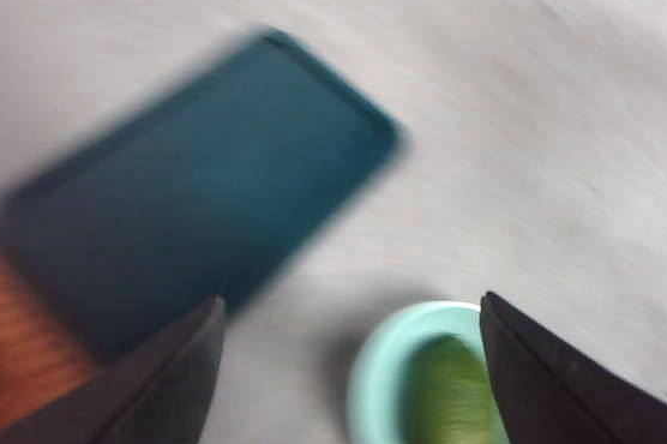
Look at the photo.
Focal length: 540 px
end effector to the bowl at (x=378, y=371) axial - 17.6 centimeters
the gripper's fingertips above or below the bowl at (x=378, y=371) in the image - above
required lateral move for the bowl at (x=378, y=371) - right
